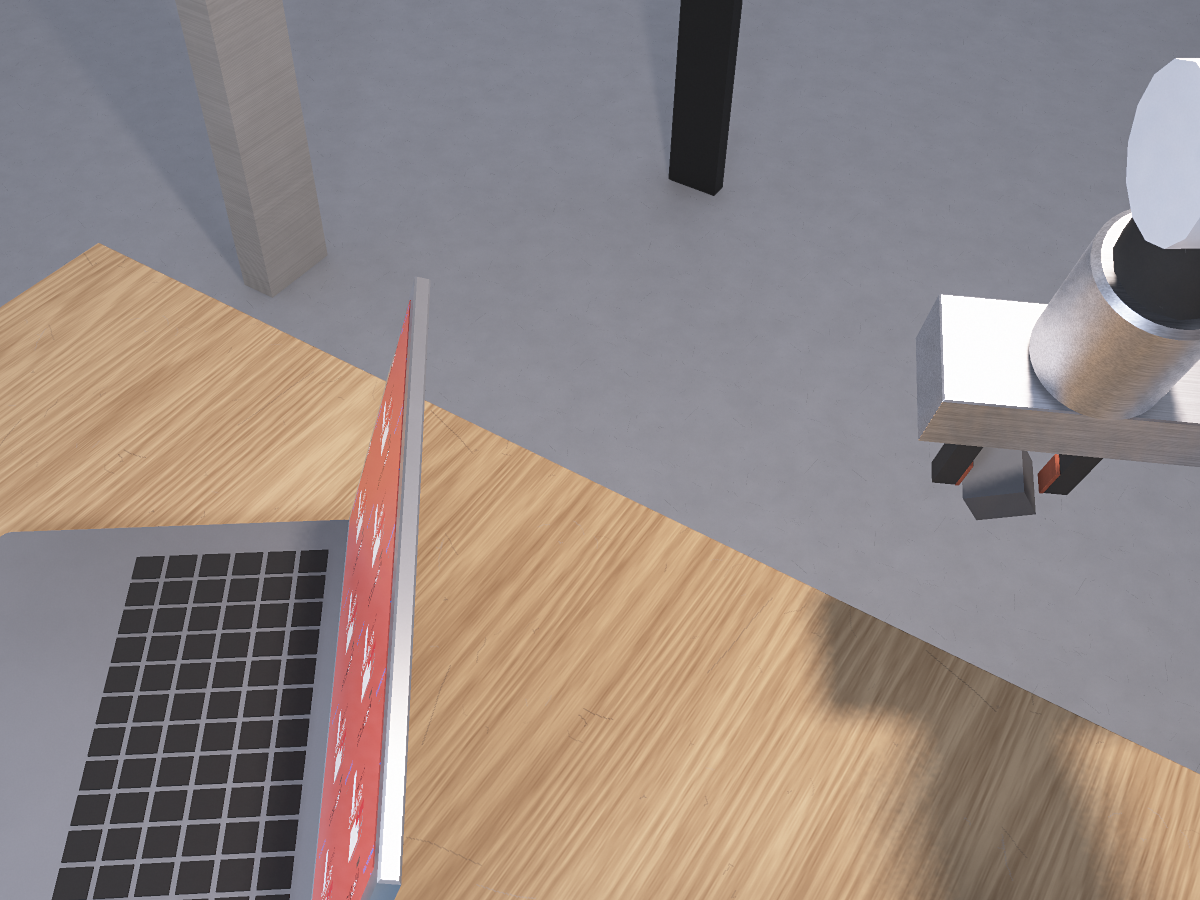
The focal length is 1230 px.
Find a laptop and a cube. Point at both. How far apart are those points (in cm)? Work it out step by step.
Laptop: at (218, 692), depth ≈ 65.7 cm
Cube: at (1000, 484), depth ≈ 65.6 cm
Difference across the image ≈ 43.2 cm
Depth difference = 65.7 − 65.6 = 0.1 cm
Total distance = √(difference across the image² + depth difference²) = √(43.2² + 0.1²) = 43.2 cm
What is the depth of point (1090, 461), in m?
0.63
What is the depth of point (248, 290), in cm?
232.8
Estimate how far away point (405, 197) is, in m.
2.54
